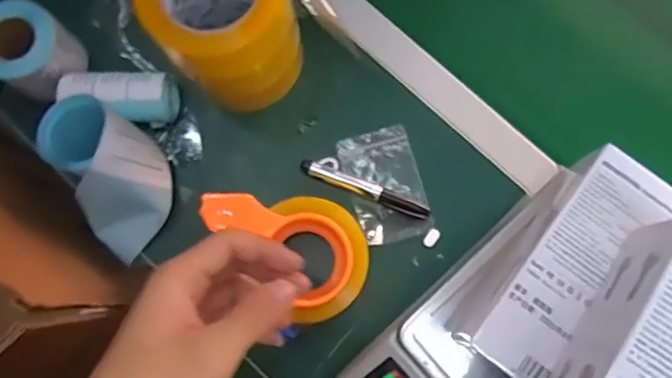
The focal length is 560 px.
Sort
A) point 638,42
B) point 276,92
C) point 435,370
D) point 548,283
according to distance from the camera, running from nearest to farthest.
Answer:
1. point 548,283
2. point 435,370
3. point 276,92
4. point 638,42

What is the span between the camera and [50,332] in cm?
42.7

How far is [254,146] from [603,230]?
331 millimetres

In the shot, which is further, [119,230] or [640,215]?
[119,230]

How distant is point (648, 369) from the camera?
0.886 ft

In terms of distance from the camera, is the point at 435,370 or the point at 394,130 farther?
the point at 394,130

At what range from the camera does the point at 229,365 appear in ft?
0.925

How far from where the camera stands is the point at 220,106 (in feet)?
1.783

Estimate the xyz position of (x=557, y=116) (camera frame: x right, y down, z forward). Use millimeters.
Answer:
(268, -88, 667)

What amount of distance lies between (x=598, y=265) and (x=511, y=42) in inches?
15.00

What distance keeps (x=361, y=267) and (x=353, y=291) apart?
0.021 metres

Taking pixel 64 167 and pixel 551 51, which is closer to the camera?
pixel 64 167

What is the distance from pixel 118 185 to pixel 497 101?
1.425 ft

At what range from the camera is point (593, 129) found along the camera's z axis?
0.660 meters

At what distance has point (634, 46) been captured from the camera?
62.0 cm

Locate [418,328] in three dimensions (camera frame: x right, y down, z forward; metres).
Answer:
(0.062, 0.105, 0.419)

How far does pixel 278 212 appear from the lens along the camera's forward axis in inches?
19.35

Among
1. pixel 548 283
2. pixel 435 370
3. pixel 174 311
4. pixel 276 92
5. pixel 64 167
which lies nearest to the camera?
pixel 174 311

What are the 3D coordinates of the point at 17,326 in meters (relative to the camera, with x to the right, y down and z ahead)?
(-0.206, 0.090, 0.379)

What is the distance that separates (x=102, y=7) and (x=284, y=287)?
1.224 ft

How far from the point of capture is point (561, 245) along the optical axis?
0.352 metres

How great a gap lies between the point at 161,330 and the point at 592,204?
0.269 m

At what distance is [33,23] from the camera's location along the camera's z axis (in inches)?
20.00
